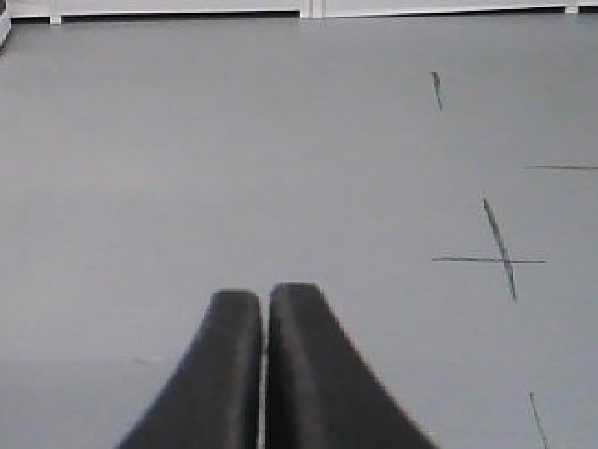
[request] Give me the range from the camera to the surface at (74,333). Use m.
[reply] 1.660 m
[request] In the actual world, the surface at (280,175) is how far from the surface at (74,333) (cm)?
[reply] 70.4 cm
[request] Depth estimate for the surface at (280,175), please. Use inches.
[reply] 85.8 in
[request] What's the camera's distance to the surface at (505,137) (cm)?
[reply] 235.4 cm
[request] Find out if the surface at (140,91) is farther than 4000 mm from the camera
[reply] no
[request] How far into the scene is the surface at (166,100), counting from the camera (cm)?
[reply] 258.2 cm
